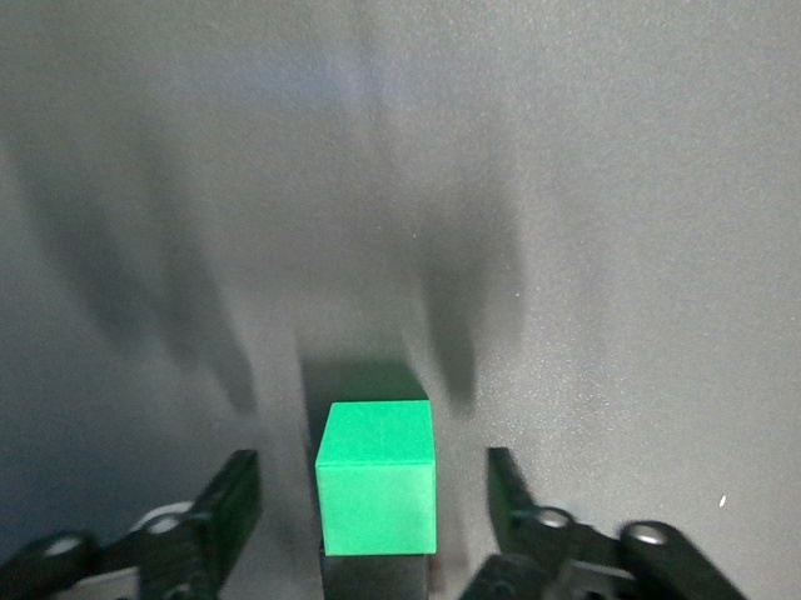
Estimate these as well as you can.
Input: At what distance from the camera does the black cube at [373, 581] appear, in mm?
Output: The distance between the lens and the black cube at [373, 581] is 149 millimetres.
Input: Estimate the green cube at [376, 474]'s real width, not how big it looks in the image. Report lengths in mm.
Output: The real-world width of the green cube at [376, 474] is close to 33 millimetres.
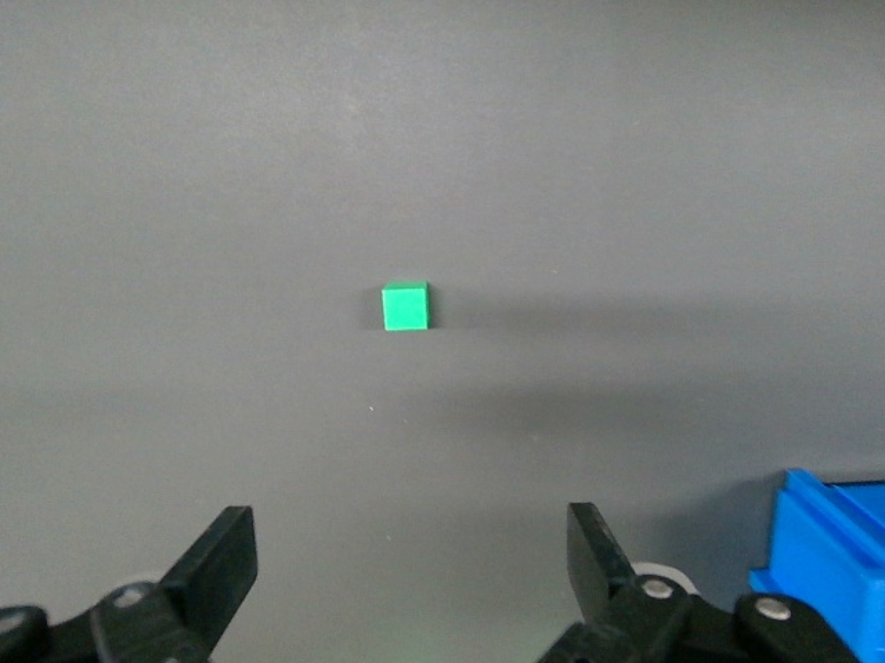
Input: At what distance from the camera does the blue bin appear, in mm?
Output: The distance between the lens and the blue bin is 442 millimetres.
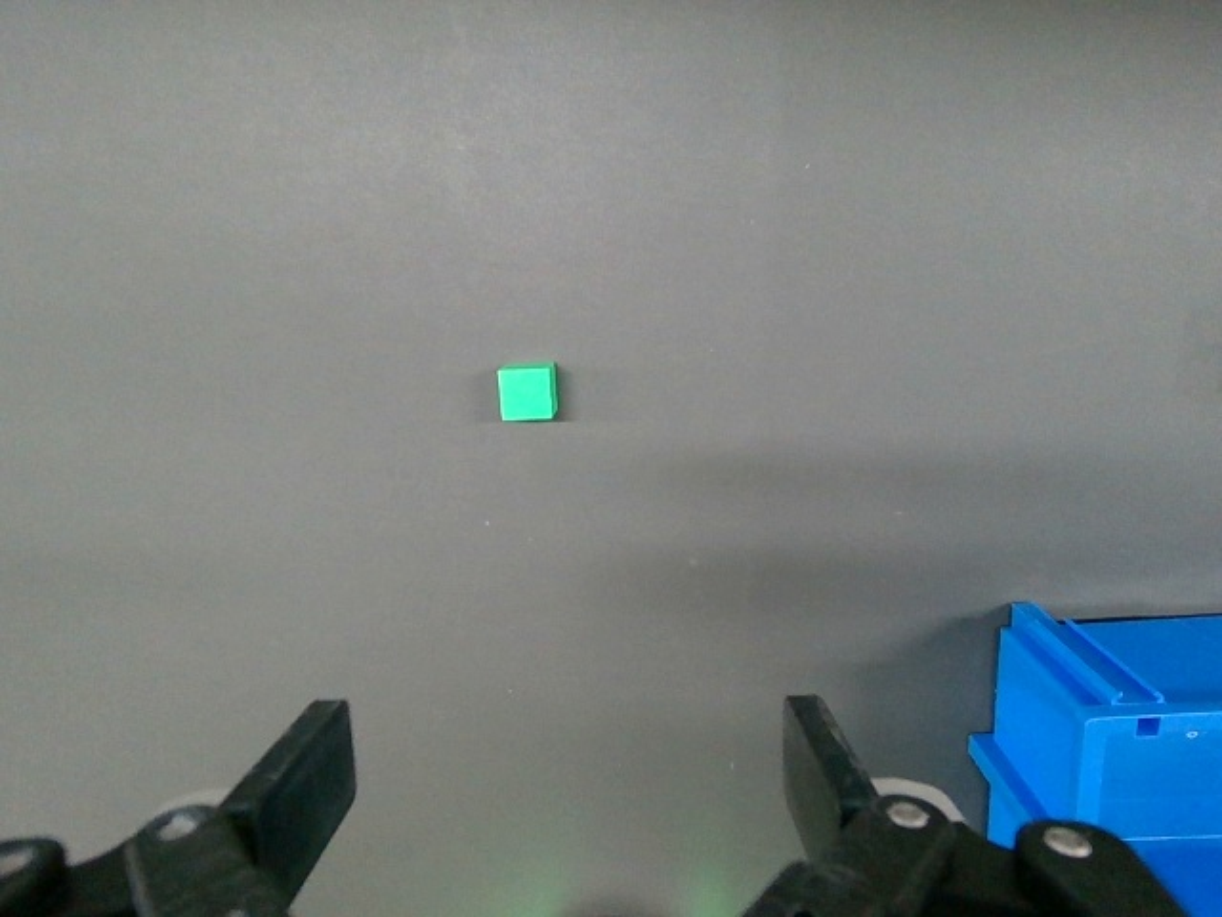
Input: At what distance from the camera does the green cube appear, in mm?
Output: The distance between the lens and the green cube is 515 millimetres.
